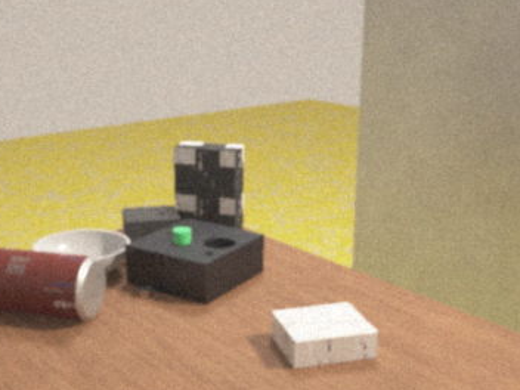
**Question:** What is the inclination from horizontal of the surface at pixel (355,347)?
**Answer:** About 90 deg

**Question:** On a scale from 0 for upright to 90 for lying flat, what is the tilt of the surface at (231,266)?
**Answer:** About 0 deg

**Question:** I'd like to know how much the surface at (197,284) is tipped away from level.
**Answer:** About 90 deg

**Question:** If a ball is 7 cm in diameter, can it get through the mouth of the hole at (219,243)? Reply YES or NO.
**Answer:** NO

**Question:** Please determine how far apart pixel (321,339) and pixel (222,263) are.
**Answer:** About 18 cm

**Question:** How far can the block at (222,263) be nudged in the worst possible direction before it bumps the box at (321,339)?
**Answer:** About 10 cm

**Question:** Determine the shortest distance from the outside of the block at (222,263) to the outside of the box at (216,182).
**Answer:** About 5 cm

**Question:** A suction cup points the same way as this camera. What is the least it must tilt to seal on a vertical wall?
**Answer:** About 16 deg

